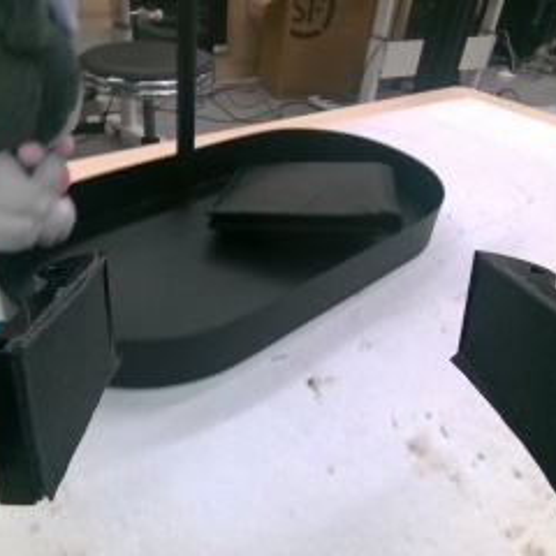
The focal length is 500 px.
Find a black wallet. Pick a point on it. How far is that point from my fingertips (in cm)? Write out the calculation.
Where the fingertips would meet: pixel (286, 311), depth ≈ 11.4 cm
Black wallet: pixel (288, 195), depth ≈ 31.7 cm
Ahead = object depth − fingertip depth = 31.7 − 11.4 = 20.3 cm
Right of the fingertips ≈ 1.9 cm
Down from the fingertips ≈ -5.9 cm
Total distance = √(ahead² + right² + down²) = √(20.3² + 1.9² + (-5.9)²) = 21.2 cm
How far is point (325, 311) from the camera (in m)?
0.270
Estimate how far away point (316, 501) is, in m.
0.185
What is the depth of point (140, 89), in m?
1.040
